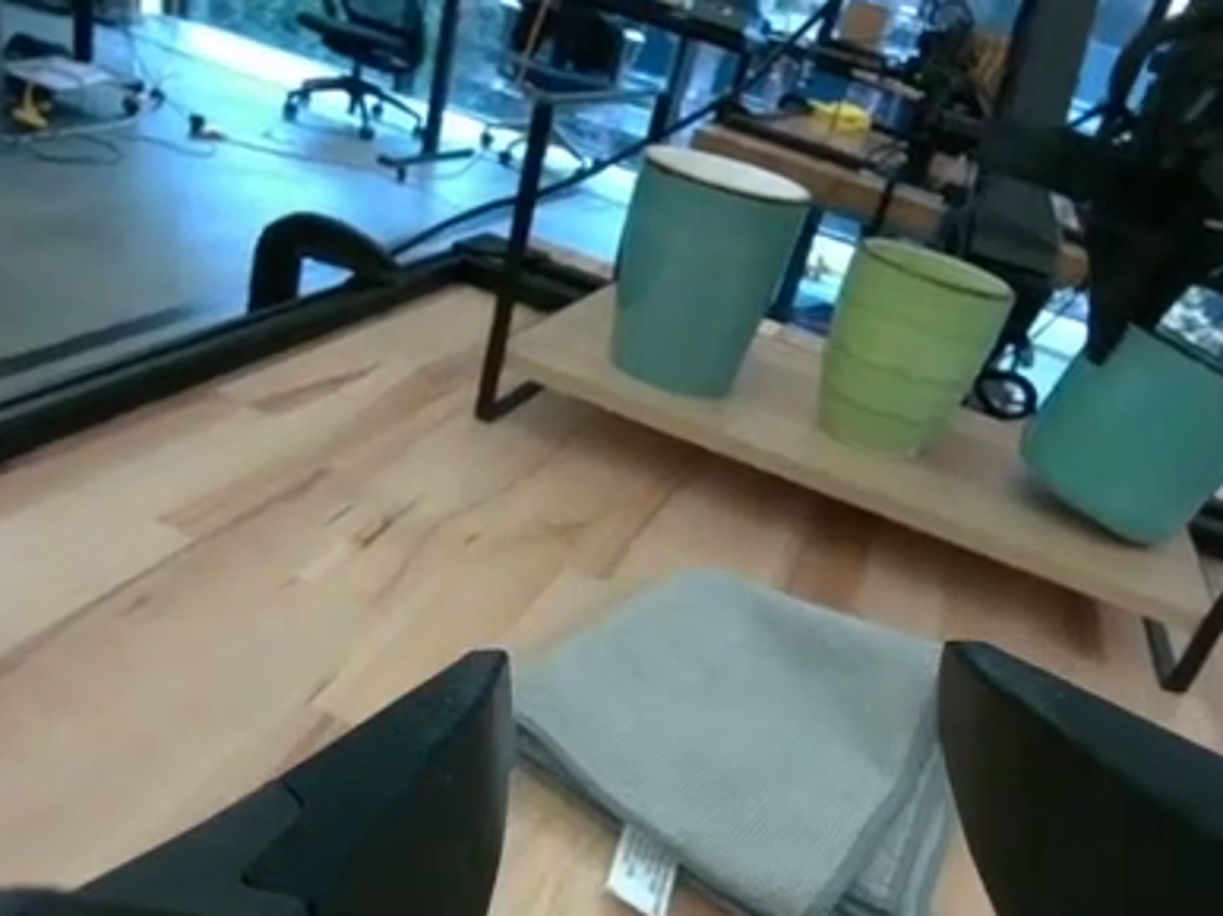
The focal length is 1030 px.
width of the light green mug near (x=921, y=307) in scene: 8.1 cm
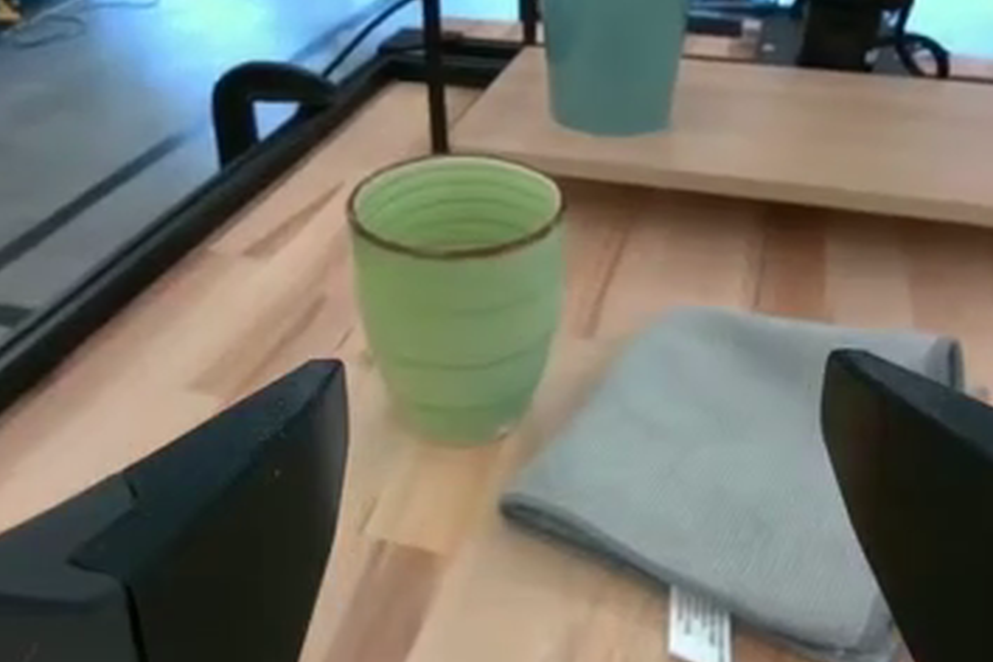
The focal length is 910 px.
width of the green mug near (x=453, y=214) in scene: 8.1 cm
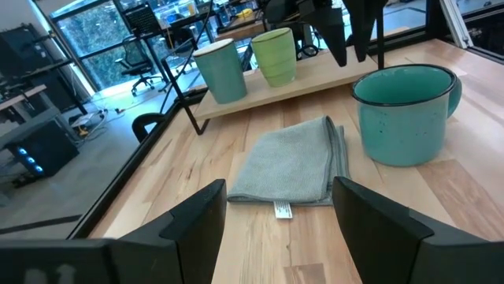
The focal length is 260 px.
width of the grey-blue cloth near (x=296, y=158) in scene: 15.2 cm
